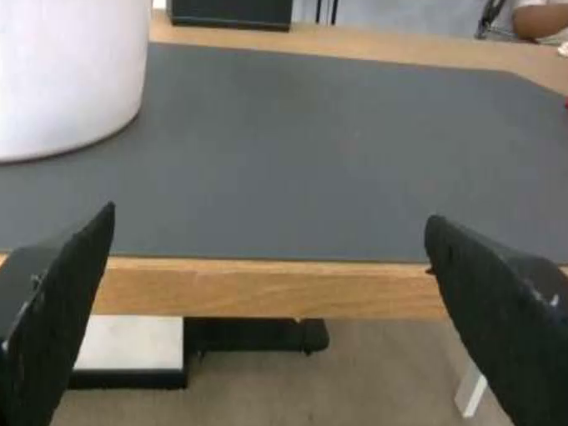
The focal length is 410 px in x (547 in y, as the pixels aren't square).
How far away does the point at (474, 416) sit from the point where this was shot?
About 49.0in
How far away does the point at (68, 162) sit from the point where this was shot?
About 10.4in
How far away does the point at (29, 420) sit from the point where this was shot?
About 3.1in
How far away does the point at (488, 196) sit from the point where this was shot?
About 12.6in
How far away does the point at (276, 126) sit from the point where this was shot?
About 14.2in
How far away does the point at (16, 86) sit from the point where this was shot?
About 8.9in
